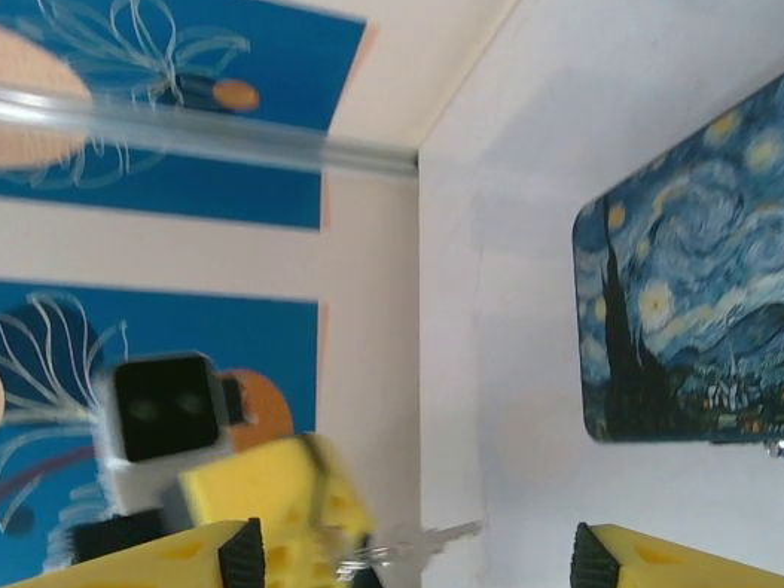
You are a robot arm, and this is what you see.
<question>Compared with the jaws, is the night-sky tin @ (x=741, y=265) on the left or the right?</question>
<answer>In the photo, the night-sky tin @ (x=741, y=265) is found to the right of the gripper.</answer>
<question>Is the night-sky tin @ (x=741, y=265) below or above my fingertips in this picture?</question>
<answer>The night-sky tin @ (x=741, y=265) appears above the fingertips in the picture.</answer>
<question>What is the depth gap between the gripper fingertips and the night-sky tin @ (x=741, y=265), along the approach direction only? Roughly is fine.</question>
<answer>Ignoring sideways offset, the night-sky tin @ (x=741, y=265) is ahead of the fingertips along the gripper's axis by 14 cm.</answer>
